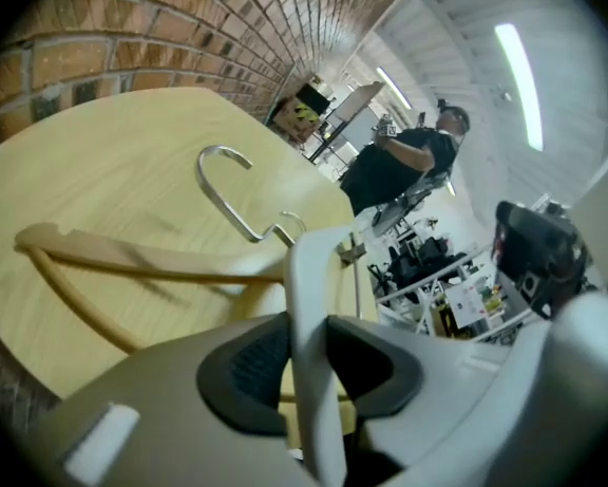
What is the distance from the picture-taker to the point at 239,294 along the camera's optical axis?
0.13 m

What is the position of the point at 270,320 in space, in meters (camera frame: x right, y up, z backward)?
(-0.020, -0.046, -0.088)

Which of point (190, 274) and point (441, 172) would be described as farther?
point (441, 172)

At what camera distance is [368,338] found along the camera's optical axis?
0.222 feet

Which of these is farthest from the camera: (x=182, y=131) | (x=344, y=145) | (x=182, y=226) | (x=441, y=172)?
(x=344, y=145)

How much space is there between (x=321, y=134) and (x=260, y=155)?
2916mm

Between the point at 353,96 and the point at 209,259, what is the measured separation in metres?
3.06

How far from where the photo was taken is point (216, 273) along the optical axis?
122mm

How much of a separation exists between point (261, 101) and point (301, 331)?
50.03 inches

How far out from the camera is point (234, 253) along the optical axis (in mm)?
153

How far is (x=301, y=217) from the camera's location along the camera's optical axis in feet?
0.90

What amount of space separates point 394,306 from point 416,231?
321.4 centimetres

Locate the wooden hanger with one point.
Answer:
(124, 253)

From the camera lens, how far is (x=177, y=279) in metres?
0.10

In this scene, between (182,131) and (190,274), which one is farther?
(182,131)

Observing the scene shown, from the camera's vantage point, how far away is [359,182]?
95.1cm

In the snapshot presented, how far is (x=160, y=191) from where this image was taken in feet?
0.41

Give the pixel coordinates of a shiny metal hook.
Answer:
[222,150]

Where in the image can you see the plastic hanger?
(311,289)

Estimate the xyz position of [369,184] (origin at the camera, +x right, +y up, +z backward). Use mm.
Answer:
(414, 370, -919)
